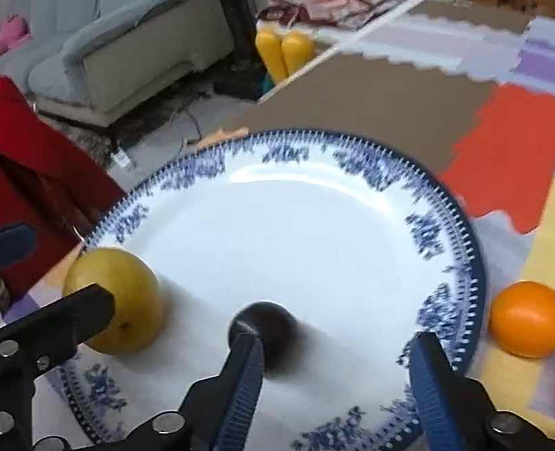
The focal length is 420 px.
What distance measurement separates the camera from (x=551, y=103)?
28.1 centimetres

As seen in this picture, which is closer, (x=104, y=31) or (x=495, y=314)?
(x=495, y=314)

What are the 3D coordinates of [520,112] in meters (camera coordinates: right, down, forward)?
(0.186, -0.090, 0.277)

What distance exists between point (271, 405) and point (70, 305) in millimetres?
86

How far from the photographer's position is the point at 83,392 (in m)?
0.17

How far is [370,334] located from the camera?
0.559 feet

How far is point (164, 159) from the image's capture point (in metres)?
1.67

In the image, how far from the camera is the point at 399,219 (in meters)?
0.21

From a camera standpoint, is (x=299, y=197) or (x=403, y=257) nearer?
(x=403, y=257)

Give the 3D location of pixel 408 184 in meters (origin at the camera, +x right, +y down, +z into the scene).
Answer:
(0.071, -0.023, 0.220)

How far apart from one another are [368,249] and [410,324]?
49 millimetres

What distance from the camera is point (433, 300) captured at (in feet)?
0.56

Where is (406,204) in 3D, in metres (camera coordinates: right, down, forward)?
(0.068, -0.011, 0.214)

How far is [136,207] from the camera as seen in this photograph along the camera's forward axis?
0.25 metres

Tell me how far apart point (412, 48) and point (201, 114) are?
63.60 inches

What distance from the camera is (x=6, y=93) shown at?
14.16 inches

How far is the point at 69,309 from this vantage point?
122 millimetres

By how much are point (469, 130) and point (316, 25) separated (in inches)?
39.39

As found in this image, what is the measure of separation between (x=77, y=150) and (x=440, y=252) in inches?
14.55

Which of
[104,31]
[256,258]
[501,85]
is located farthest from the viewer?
[104,31]

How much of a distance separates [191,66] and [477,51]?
1.78m

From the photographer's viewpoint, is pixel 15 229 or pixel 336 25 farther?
pixel 336 25

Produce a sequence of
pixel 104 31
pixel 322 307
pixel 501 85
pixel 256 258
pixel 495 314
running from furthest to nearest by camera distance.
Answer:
1. pixel 104 31
2. pixel 501 85
3. pixel 256 258
4. pixel 322 307
5. pixel 495 314
